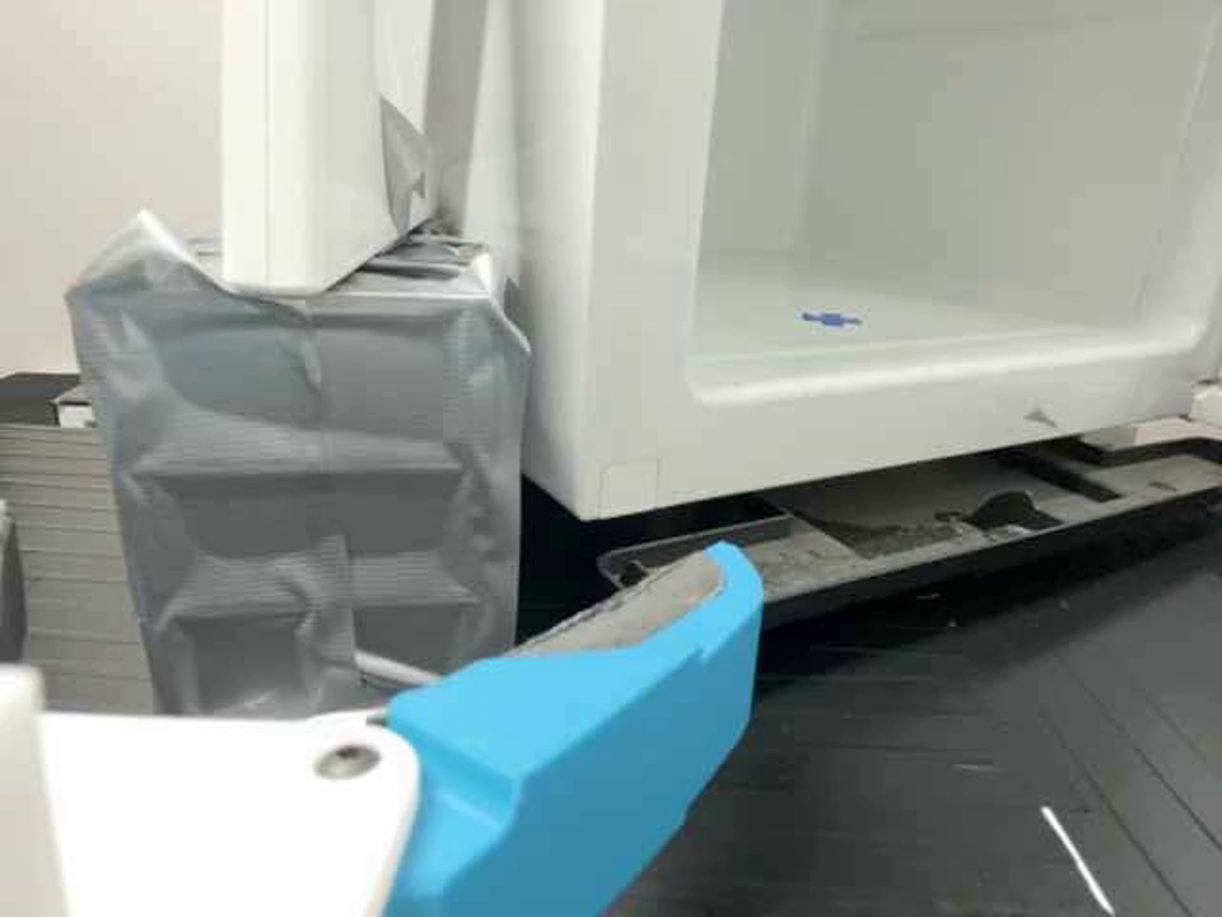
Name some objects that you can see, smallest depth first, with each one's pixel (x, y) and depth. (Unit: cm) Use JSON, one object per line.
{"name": "gray duct-taped box", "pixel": [300, 488], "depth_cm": 18.9}
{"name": "white microwave", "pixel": [581, 266], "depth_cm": 21.2}

